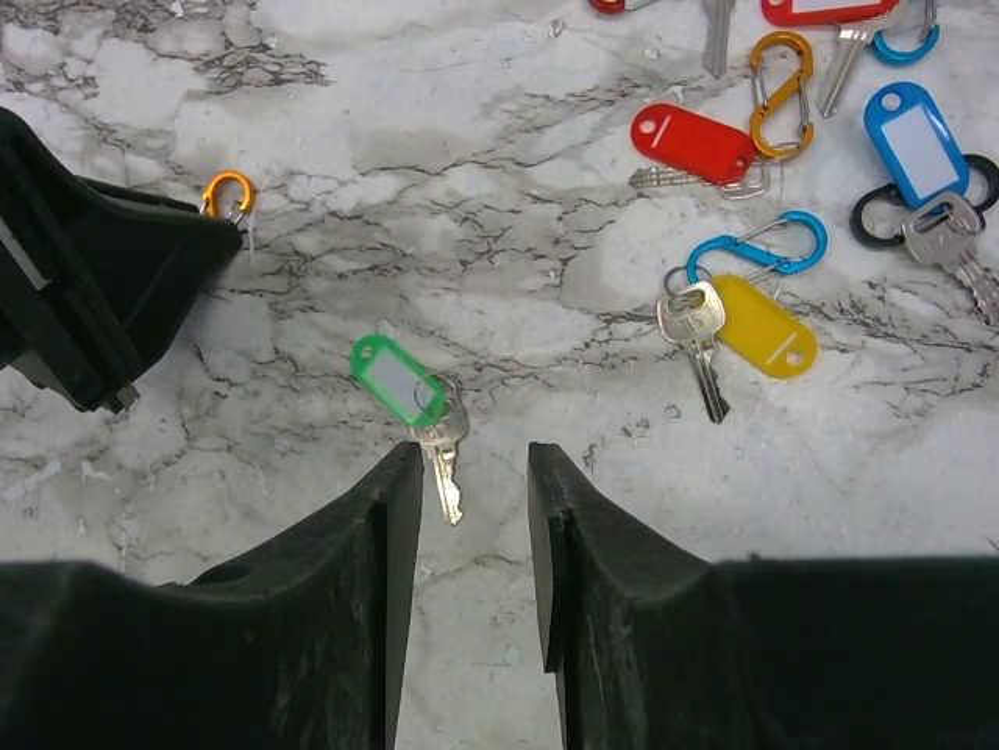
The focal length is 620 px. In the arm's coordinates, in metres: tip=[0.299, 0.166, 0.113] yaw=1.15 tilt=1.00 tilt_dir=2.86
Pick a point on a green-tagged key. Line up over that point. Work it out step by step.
Green-tagged key: at (383, 367)
Where the gripper would land: (531, 449)
Offset right in the image: about -0.062 m
Offset up in the image: about 0.034 m
Image right, in the arm's axes = (cos(yaw), sin(yaw)) = (cos(1.15), sin(1.15)) = (0.408, 0.913)
Image up, in the arm's axes = (-sin(yaw), cos(yaw)) = (-0.913, 0.408)
Move = offset right * image right + offset up * image up = -0.062 * (0.408, 0.913) + 0.034 * (-0.913, 0.408) = (-0.056, -0.043) m
Target = tip + move = (0.299, 0.166) + (-0.056, -0.043) = (0.243, 0.123) m
Length of the move = sqrt((-0.056)^2 + (-0.043)^2) = 0.071 m
Lined up before moving (within 0.02 m)? 0.071 >= 0.02, so no
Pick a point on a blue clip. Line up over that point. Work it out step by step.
Blue clip: at (775, 264)
Where the gripper would land: (531, 449)
Offset right in the image: about 0.092 m
Offset up in the image: about 0.068 m
Image right, in the arm's axes = (cos(yaw), sin(yaw)) = (cos(1.15), sin(1.15)) = (0.408, 0.913)
Image up, in the arm's axes = (-sin(yaw), cos(yaw)) = (-0.913, 0.408)
Move = offset right * image right + offset up * image up = 0.092 * (0.408, 0.913) + 0.068 * (-0.913, 0.408) = (-0.025, 0.112) m
Target = tip + move = (0.299, 0.166) + (-0.025, 0.112) = (0.274, 0.278) m
Length of the move = sqrt((-0.025)^2 + 0.112^2) = 0.115 m
Lined up before moving (within 0.02 m)? 0.115 >= 0.02, so no
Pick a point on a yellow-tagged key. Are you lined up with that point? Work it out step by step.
Yellow-tagged key: at (765, 335)
Where the gripper would land: (531, 449)
Offset right in the image: about 0.089 m
Offset up in the image: about 0.042 m
Image right, in the arm's axes = (cos(yaw), sin(yaw)) = (cos(1.15), sin(1.15)) = (0.408, 0.913)
Image up, in the arm's axes = (-sin(yaw), cos(yaw)) = (-0.913, 0.408)
Move = offset right * image right + offset up * image up = 0.089 * (0.408, 0.913) + 0.042 * (-0.913, 0.408) = (-0.002, 0.098) m
Target = tip + move = (0.299, 0.166) + (-0.002, 0.098) = (0.297, 0.264) m
Length of the move = sqrt((-0.002)^2 + 0.098^2) = 0.098 m
Lined up (within 0.02 m)? 0.098 >= 0.02, so no
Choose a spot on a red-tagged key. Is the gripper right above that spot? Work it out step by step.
Red-tagged key: at (675, 136)
Where the gripper would land: (531, 449)
Offset right in the image: about 0.058 m
Offset up in the image: about 0.121 m
Image right, in the arm's axes = (cos(yaw), sin(yaw)) = (cos(1.15), sin(1.15)) = (0.408, 0.913)
Image up, in the arm's axes = (-sin(yaw), cos(yaw)) = (-0.913, 0.408)
Move = offset right * image right + offset up * image up = 0.058 * (0.408, 0.913) + 0.121 * (-0.913, 0.408) = (-0.087, 0.102) m
Target = tip + move = (0.299, 0.166) + (-0.087, 0.102) = (0.212, 0.268) m
Length of the move = sqrt((-0.087)^2 + 0.102^2) = 0.134 m
Lined up (within 0.02 m)? 0.134 >= 0.02, so no
